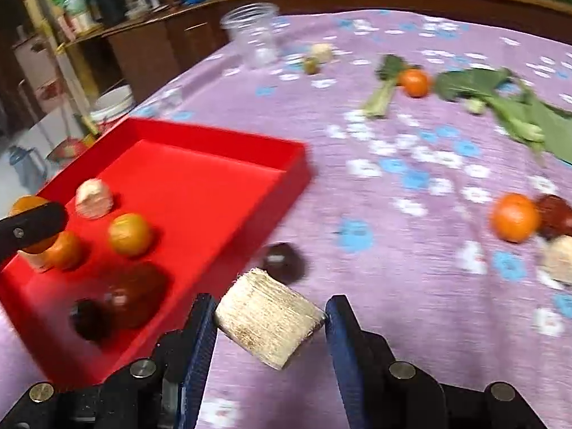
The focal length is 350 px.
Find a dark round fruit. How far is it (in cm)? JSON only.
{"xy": [284, 262], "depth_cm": 20.1}
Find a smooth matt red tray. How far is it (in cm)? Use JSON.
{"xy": [215, 191], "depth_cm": 28.6}
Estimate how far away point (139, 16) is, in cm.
136.8
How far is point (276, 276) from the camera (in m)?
0.202
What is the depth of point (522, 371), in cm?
13.3
